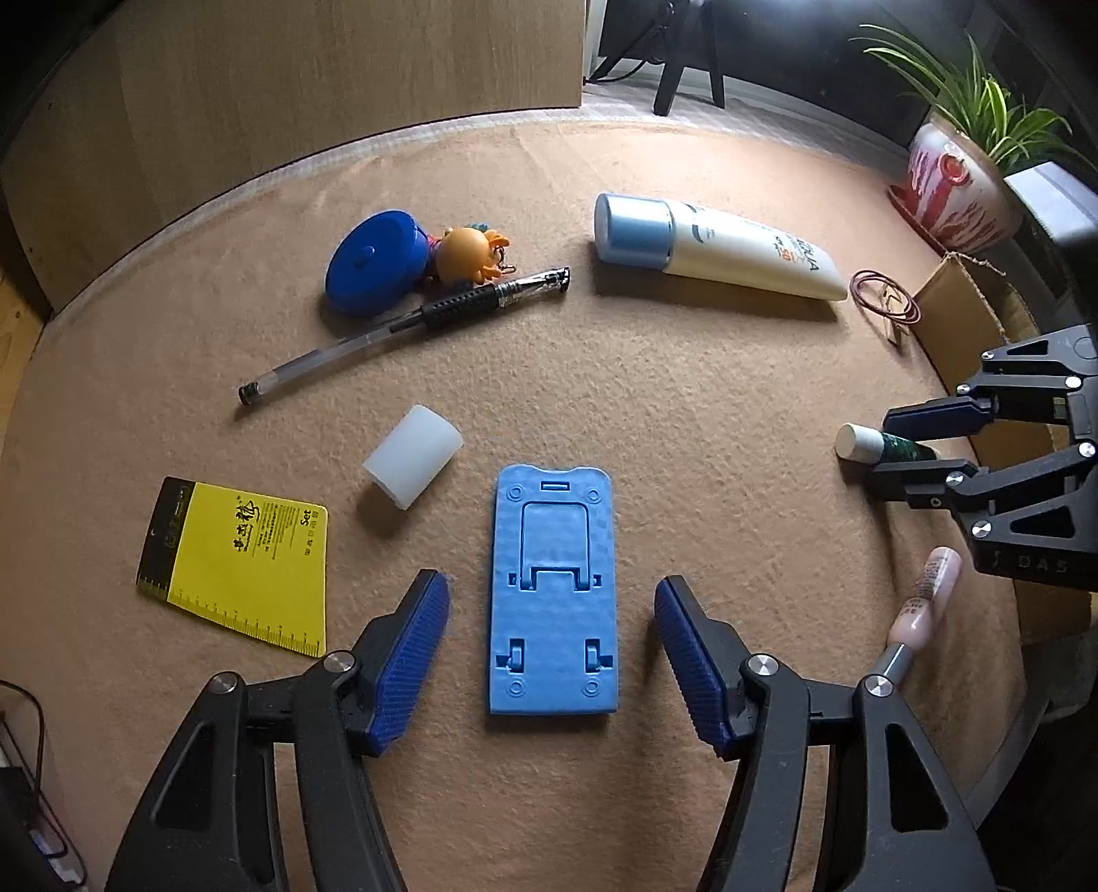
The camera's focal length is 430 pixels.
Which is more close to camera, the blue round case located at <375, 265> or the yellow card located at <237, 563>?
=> The yellow card.
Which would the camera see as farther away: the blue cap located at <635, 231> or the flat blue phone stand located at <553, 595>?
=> The blue cap.
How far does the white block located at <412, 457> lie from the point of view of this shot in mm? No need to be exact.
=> 135 mm.
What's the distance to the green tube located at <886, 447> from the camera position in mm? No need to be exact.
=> 146 mm.
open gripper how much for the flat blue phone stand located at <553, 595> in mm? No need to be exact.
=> 39 mm.
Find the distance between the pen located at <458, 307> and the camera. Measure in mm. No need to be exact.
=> 165 mm.
